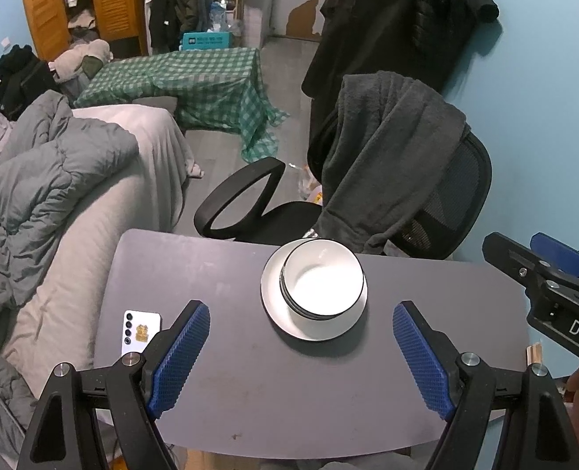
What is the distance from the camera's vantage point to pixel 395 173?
0.555 m

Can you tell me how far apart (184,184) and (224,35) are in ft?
3.456

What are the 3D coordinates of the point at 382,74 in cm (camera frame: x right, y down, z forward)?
(19.0, -33.3, 46.6)

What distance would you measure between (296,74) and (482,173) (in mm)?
1882

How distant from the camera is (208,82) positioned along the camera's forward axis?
1207mm

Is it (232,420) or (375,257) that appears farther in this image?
(375,257)

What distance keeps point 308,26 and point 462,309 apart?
2.770m

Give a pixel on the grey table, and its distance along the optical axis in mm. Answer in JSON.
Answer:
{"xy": [222, 268], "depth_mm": 448}

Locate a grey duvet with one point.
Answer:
(46, 180)

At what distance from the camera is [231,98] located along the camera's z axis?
4.249 feet

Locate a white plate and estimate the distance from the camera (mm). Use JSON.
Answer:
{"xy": [302, 330], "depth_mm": 370}

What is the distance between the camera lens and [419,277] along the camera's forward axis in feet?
1.574

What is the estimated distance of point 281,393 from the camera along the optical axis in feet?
1.205

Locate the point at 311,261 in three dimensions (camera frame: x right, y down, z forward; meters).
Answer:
(0.030, 0.035, 0.363)

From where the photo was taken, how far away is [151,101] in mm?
1183

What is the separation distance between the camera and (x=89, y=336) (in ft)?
1.850

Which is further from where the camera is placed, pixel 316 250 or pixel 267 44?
pixel 267 44

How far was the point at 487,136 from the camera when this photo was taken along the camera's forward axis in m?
0.636

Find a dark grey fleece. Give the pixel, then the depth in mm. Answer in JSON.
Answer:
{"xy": [390, 144], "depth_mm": 523}

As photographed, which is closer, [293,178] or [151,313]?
[151,313]

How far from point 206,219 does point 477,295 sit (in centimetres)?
61.3
